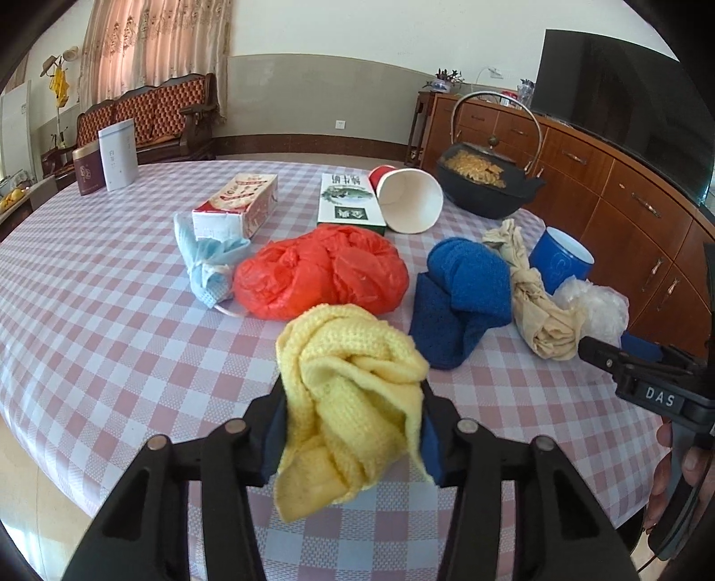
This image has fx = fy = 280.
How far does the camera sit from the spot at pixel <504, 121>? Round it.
~1.02 m
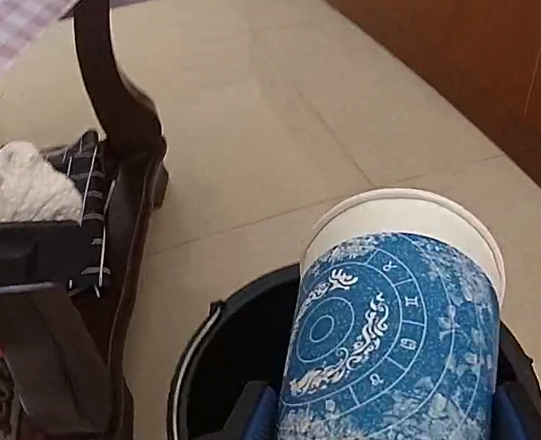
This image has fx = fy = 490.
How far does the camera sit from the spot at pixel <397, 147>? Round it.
~0.88 m
